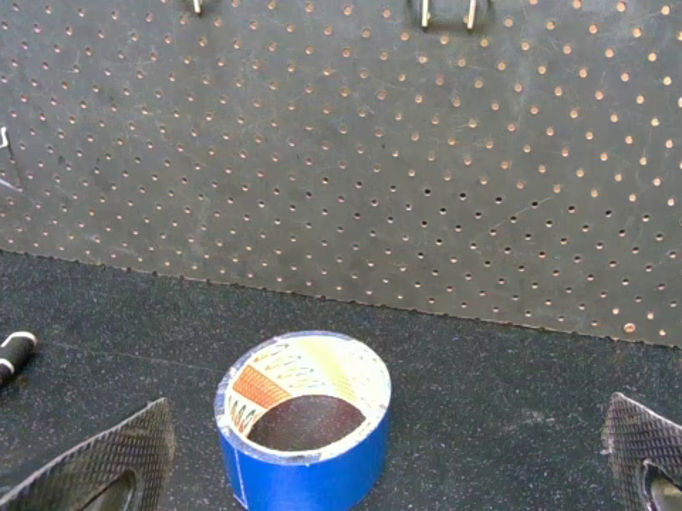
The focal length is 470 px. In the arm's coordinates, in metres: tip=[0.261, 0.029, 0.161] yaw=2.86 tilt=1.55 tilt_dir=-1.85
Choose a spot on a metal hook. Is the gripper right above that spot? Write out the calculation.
Metal hook: at (4, 142)
Spot straight below the gripper: below the picture
Gap right in the picture ≈ -0.324 m
Gap up in the picture ≈ 0.305 m
Picture right, in the arm's axes = (cos(yaw), sin(yaw)) = (cos(2.86), sin(2.86)) = (-0.961, 0.278)
Picture up, in the arm's axes = (-sin(yaw), cos(yaw)) = (-0.278, -0.961)
Move = gap right · picture right + gap up · picture up = -0.324 · (-0.961, 0.278) + 0.305 · (-0.278, -0.961) = (0.227, -0.383) m
Goal = tip + move = (0.261, 0.029) + (0.227, -0.383) = (0.488, -0.354) m
Distance to move = √(0.227² + (-0.383)²) = 0.445 m
Lined up (within 0.02 m)? 0.445 ≥ 0.02, so no
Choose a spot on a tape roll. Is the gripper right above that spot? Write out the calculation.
Tape roll: at (304, 389)
Spot straight below the gripper: below the picture
Gap right in the picture ≈ -0.047 m
Gap up in the picture ≈ 0.140 m
Picture right, in the arm's axes = (cos(yaw), sin(yaw)) = (cos(2.86), sin(2.86)) = (-0.961, 0.278)
Picture up, in the arm's axes = (-sin(yaw), cos(yaw)) = (-0.278, -0.961)
Move = gap right · picture right + gap up · picture up = -0.047 · (-0.961, 0.278) + 0.140 · (-0.278, -0.961) = (0.006, -0.148) m
Goal = tip + move = (0.261, 0.029) + (0.006, -0.148) = (0.267, -0.119) m
Distance to move = √(0.006² + (-0.148)²) = 0.148 m
Lined up (within 0.02 m)? 0.148 ≥ 0.02, so no
